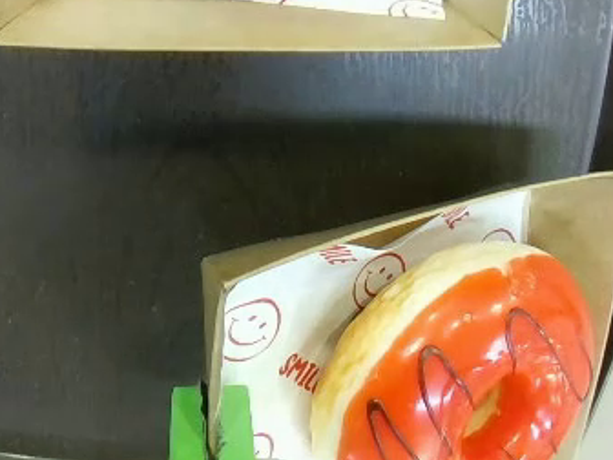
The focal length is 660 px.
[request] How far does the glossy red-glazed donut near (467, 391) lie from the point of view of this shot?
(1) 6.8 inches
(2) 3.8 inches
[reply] 1
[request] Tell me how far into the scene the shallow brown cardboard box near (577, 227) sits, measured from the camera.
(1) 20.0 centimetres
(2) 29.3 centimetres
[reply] 1
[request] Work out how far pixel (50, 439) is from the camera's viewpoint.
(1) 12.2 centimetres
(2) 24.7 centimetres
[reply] 2
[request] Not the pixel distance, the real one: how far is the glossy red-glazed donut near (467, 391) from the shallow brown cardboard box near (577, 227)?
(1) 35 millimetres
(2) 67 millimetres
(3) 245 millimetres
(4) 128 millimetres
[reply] 2
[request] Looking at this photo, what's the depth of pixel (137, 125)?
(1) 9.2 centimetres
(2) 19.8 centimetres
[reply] 2
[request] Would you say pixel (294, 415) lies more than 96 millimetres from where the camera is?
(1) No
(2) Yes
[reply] 2
